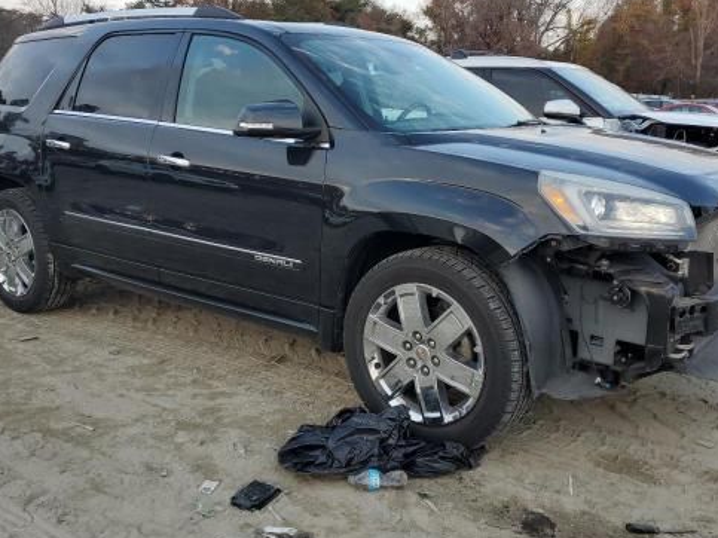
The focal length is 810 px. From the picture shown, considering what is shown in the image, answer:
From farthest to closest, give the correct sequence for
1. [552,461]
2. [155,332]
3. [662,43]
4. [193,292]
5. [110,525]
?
[662,43] > [155,332] > [193,292] > [552,461] > [110,525]

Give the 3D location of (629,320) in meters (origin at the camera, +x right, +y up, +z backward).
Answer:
(1.02, -0.19, -3.10)

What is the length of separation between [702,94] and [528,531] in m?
63.3

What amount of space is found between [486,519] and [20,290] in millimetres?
3755

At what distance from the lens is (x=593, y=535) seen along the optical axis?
2927 millimetres

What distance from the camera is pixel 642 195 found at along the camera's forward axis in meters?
3.10

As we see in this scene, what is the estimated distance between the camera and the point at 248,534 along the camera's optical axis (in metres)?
2.88

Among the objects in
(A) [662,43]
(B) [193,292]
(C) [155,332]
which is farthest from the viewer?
(A) [662,43]

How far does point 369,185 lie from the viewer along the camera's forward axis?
3.51m

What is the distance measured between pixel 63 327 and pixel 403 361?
271cm

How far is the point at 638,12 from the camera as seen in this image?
65235 millimetres

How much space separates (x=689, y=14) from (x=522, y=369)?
231 feet

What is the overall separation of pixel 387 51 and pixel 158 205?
1.51 meters

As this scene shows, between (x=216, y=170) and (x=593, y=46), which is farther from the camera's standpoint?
(x=593, y=46)

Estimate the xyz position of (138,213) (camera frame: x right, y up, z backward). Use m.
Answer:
(-1.21, 0.31, -4.45)

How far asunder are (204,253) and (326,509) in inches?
63.9

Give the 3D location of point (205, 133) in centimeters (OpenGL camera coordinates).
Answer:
(-78, 69, -410)

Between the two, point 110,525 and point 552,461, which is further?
point 552,461

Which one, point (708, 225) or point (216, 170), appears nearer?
point (708, 225)

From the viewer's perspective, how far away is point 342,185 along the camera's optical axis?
3.59 meters

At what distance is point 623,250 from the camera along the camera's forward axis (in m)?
3.04

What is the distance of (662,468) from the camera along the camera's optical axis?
3.41m

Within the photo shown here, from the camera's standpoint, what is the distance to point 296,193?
147 inches
